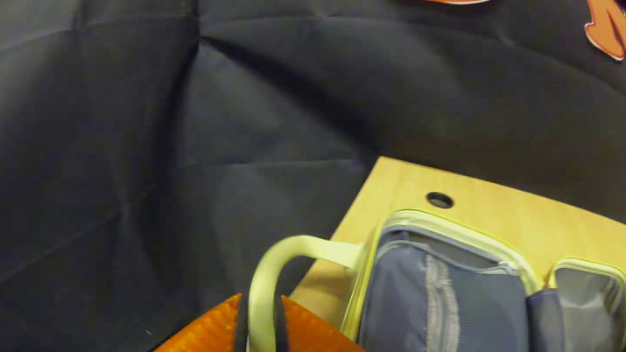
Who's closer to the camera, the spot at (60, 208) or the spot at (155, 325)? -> spot at (60, 208)
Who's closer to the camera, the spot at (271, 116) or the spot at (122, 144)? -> spot at (122, 144)
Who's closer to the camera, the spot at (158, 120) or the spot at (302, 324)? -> spot at (302, 324)
